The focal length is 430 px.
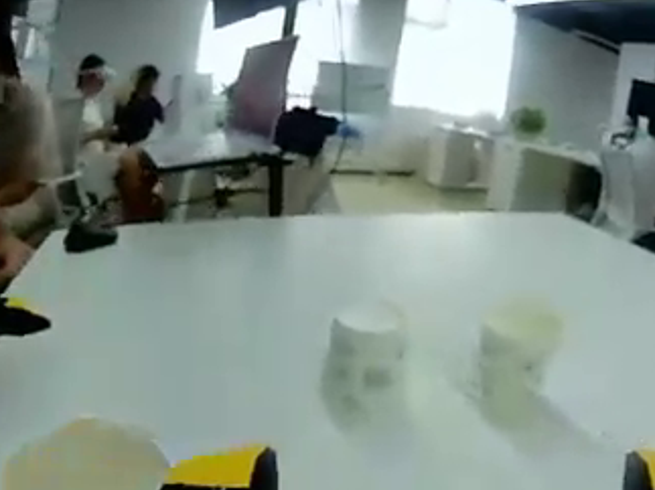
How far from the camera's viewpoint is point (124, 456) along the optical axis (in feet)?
0.45

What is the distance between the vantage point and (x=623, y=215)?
171.6cm

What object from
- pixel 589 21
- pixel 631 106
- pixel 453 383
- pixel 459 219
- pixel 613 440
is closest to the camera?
pixel 613 440

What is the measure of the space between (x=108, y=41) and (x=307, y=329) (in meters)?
4.91

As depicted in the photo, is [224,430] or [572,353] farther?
[572,353]

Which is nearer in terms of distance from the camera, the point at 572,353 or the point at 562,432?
the point at 562,432

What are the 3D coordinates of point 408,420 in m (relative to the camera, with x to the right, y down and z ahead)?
(0.059, 0.139, 0.316)

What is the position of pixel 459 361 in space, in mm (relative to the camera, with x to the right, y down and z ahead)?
(125, 114, 394)

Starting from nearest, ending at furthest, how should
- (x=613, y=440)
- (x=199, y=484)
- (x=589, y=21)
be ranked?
1. (x=199, y=484)
2. (x=613, y=440)
3. (x=589, y=21)

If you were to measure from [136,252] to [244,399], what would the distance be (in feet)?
1.27

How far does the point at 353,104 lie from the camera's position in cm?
475.5

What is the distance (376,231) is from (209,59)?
14.258ft

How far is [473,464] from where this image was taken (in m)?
0.27

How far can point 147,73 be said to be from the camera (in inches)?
135.65

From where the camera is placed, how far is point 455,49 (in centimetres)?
503.2

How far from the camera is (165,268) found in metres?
0.58

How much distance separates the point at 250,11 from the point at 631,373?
101.0 centimetres

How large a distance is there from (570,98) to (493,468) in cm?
688.4

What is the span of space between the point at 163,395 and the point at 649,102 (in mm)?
4228

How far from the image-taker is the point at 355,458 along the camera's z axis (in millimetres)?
279

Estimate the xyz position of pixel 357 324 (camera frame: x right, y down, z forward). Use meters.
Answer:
(0.020, 0.056, 0.297)

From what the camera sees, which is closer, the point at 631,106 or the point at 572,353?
the point at 572,353

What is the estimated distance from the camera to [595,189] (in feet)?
12.13
